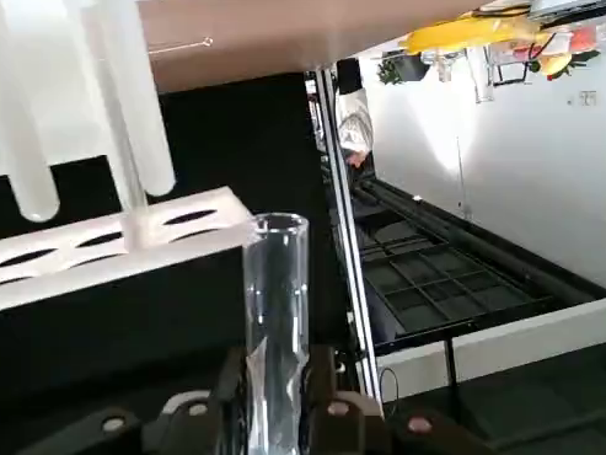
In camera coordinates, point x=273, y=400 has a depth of 5.5 in.
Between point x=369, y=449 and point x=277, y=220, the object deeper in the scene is point x=277, y=220.
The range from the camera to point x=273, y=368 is 5.4 in.
